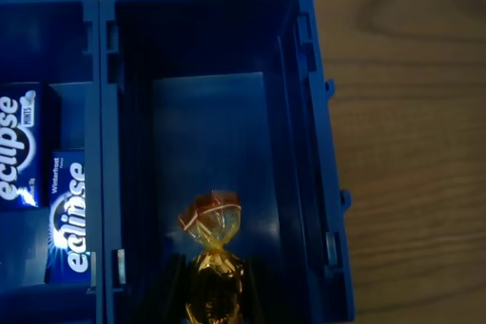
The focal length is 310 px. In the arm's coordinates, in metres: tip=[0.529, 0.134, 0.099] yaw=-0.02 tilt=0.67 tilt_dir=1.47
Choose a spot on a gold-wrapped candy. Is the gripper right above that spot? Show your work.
Gold-wrapped candy: pixel (211, 234)
Where the gripper would land: (222, 255)
Error right in the picture: about -0.004 m
Error up in the picture: about 0.007 m
Picture right, in the arm's axes = (cos(yaw), sin(yaw)) = (cos(-0.02), sin(-0.02)) = (1.000, -0.020)
Picture up, in the arm's axes = (-sin(yaw), cos(yaw)) = (0.020, 1.000)
Move = error right * picture right + error up * picture up = -0.004 * (1.000, -0.020) + 0.007 * (0.020, 1.000) = (-0.004, 0.007) m
Target = tip + move = (0.529, 0.134) + (-0.004, 0.007) = (0.525, 0.141) m
Distance to move = sqrt((-0.004)^2 + 0.007^2) = 0.008 m
Lined up (within 0.02 m)? 0.008 < 0.02, so yes
